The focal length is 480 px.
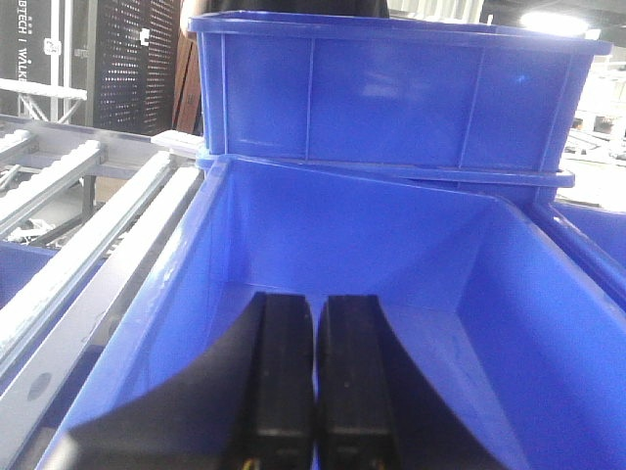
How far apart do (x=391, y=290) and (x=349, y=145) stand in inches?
7.53

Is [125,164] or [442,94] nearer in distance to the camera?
[442,94]

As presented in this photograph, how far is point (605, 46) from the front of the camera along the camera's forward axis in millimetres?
515

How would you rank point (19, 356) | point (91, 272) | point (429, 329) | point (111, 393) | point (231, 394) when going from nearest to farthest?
1. point (231, 394)
2. point (111, 393)
3. point (19, 356)
4. point (429, 329)
5. point (91, 272)

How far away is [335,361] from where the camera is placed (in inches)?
3.53

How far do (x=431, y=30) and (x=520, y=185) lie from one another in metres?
0.219

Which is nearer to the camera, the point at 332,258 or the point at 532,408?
the point at 532,408

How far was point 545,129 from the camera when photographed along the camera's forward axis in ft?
1.855

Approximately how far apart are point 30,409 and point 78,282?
0.806 ft

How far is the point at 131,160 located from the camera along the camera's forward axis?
1010 millimetres

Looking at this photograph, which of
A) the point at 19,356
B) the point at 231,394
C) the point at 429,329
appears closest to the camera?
the point at 231,394

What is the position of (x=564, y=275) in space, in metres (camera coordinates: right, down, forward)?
(0.229, 0.054, 0.419)

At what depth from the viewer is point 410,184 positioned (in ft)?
1.869

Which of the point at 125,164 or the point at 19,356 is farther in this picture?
the point at 125,164

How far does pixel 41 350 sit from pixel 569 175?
598mm

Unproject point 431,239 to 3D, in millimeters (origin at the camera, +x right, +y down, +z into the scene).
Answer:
(160, 32, 588)

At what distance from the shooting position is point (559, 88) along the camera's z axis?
0.544 metres

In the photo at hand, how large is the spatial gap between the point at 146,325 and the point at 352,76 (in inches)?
14.87

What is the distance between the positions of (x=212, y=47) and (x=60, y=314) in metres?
0.344

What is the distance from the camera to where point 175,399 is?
0.240 feet

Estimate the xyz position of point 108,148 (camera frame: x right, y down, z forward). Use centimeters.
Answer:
(-39.8, -13.5, 100.7)

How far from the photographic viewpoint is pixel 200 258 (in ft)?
1.312

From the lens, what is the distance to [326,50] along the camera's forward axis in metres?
0.532
